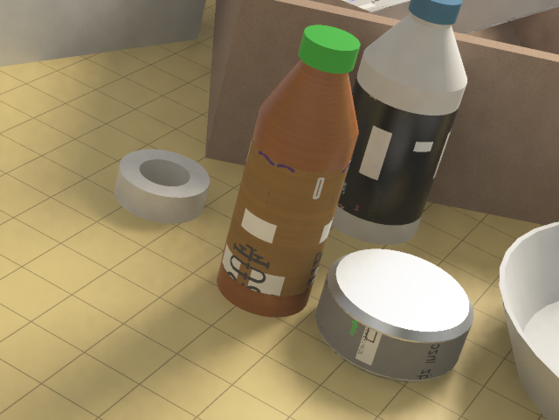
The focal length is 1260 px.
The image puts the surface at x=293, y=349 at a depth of 68.7 cm.
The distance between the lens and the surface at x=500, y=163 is 85.4 cm.
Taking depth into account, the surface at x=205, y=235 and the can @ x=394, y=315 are 14.5 cm apart.
